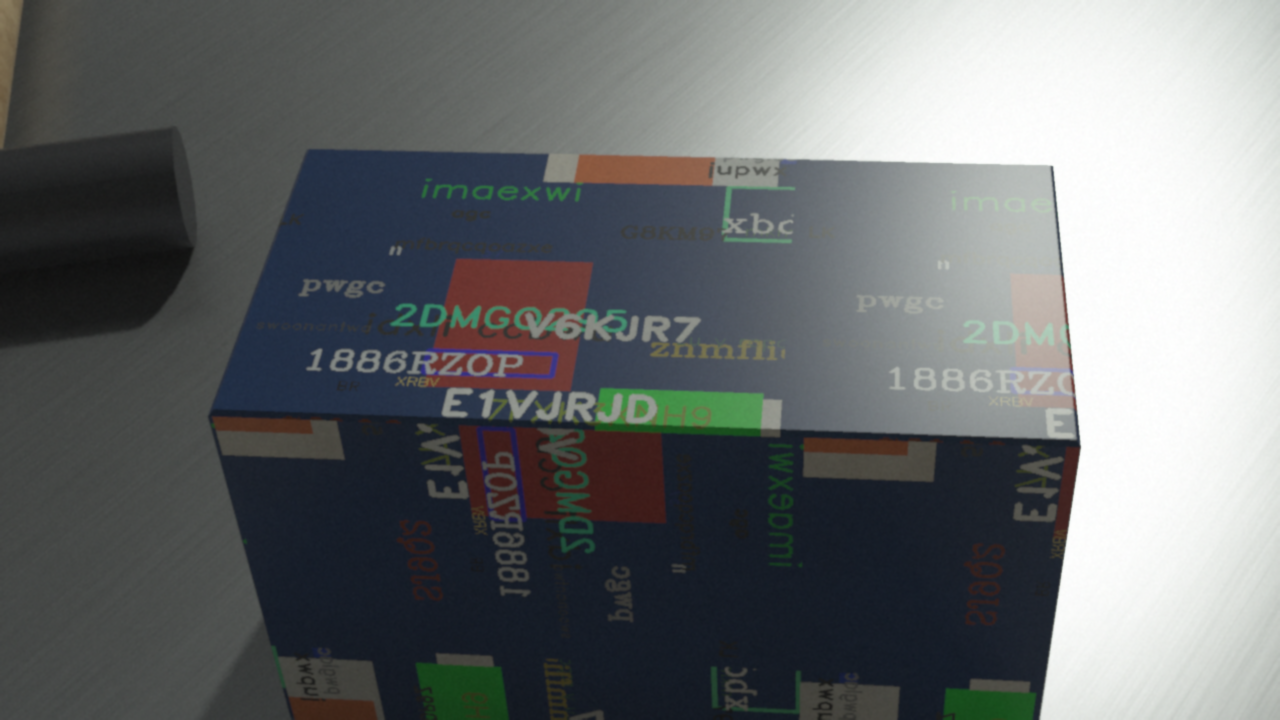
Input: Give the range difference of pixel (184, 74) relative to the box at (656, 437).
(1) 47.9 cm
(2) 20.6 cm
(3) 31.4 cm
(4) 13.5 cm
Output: 2
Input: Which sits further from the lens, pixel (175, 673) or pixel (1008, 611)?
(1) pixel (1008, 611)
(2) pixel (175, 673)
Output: 2
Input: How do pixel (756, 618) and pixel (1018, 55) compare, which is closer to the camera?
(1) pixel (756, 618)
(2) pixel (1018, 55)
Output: 1
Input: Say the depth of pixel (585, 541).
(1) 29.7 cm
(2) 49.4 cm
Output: 1
